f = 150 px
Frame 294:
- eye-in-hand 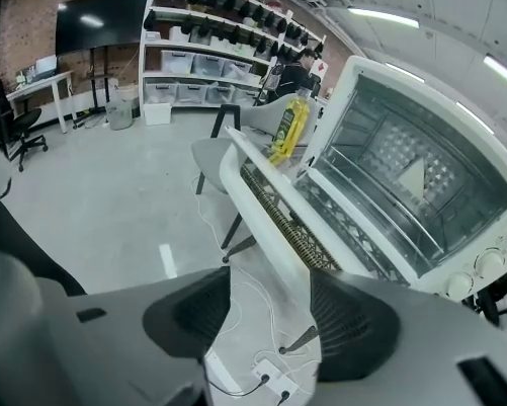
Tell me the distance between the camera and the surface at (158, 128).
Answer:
1.71 meters
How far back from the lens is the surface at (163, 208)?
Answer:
0.97 meters
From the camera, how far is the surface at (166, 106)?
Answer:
1.72 meters
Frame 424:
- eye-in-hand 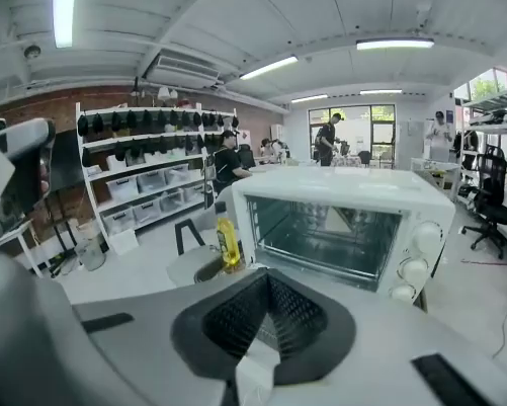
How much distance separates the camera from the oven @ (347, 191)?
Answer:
0.23 meters
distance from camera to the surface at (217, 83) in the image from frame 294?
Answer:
2.06 meters
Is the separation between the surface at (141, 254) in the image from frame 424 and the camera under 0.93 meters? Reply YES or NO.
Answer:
NO
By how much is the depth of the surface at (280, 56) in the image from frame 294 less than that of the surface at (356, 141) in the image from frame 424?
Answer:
2.53 meters
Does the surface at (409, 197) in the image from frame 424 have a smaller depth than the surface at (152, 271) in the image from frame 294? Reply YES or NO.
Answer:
YES
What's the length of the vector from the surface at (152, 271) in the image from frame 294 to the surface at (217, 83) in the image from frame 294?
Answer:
2.65 meters
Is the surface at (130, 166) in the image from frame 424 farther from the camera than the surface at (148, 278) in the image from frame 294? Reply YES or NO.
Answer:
YES
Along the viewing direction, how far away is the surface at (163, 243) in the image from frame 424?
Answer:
1.95 meters
